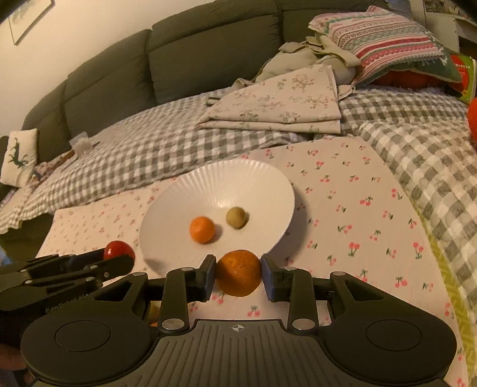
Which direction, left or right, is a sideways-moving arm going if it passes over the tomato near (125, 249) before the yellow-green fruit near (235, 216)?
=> Right
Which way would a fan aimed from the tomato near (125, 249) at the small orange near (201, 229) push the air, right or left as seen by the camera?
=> Right
